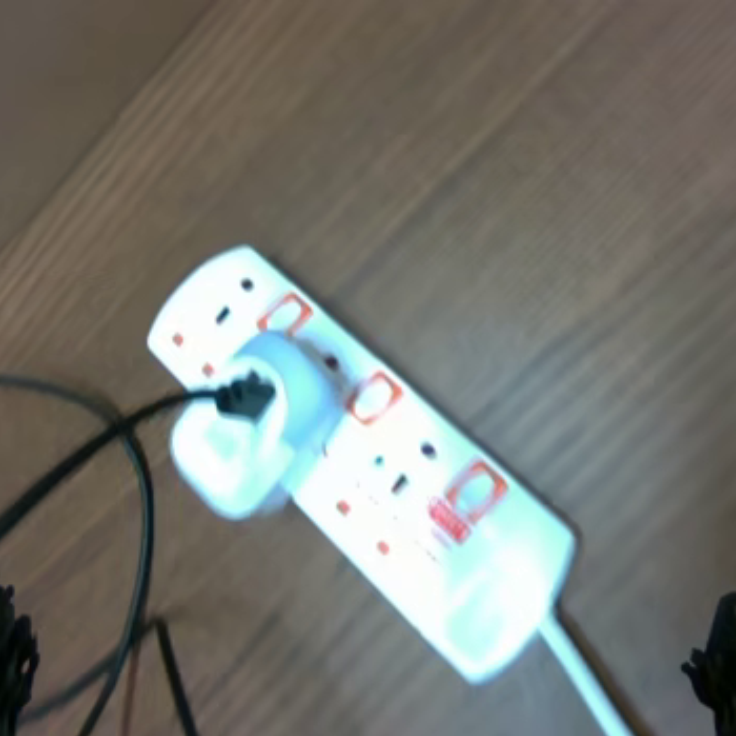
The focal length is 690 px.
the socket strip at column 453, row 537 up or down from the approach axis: down
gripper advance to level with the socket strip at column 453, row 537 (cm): 13
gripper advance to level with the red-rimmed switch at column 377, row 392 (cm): 18
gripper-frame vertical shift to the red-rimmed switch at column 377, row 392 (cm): down 5
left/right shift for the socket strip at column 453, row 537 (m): right 0.03
